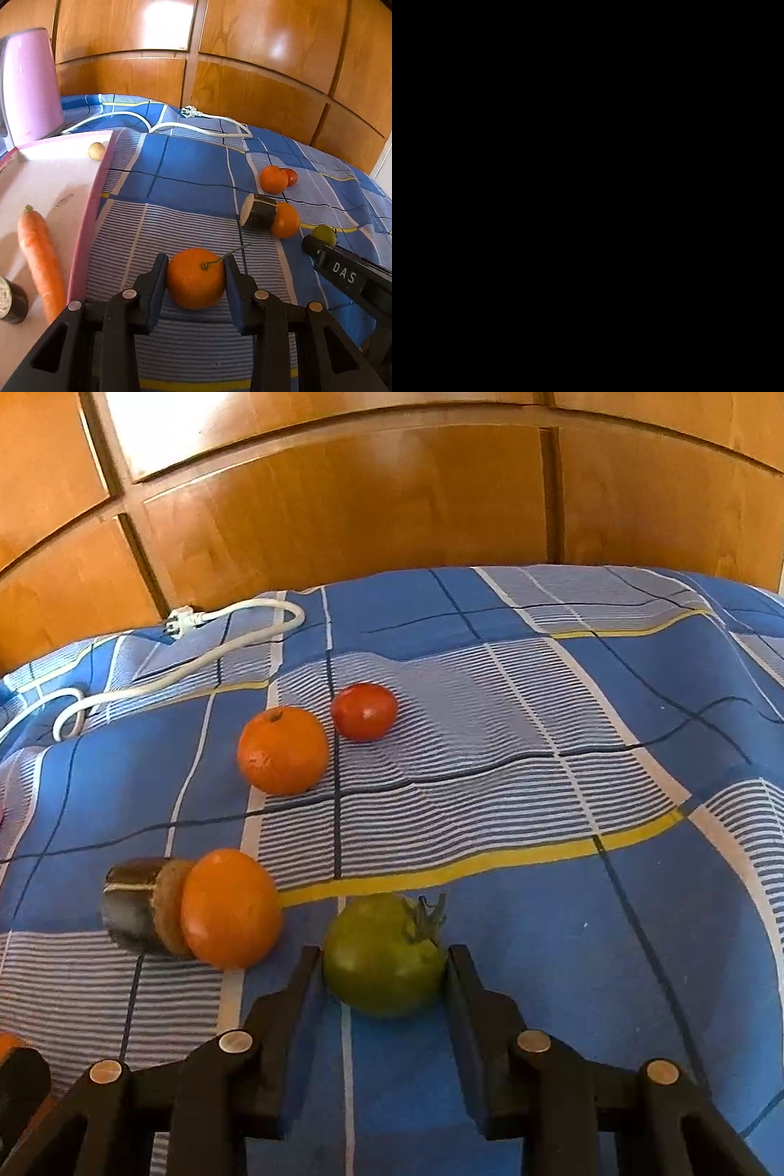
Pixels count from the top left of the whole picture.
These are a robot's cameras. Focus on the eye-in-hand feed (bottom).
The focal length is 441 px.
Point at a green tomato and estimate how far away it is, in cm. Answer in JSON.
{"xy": [383, 955], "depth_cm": 10.3}
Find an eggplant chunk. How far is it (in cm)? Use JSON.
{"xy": [136, 903], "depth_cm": 12.1}
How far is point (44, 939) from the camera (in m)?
0.153
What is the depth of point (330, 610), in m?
0.296
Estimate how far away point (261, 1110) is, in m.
0.063
